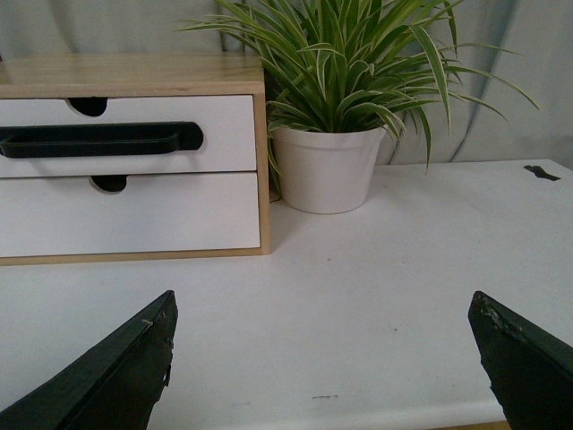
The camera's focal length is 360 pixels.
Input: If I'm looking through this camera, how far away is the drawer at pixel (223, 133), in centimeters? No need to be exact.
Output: 36cm.
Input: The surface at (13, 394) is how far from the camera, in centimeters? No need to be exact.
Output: 30cm.
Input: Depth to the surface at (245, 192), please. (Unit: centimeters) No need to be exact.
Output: 40cm.
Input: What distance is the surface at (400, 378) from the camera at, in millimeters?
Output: 301mm.
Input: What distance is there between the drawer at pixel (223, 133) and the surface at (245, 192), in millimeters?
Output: 71mm.
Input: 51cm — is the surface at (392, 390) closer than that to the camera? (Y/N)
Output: Y.
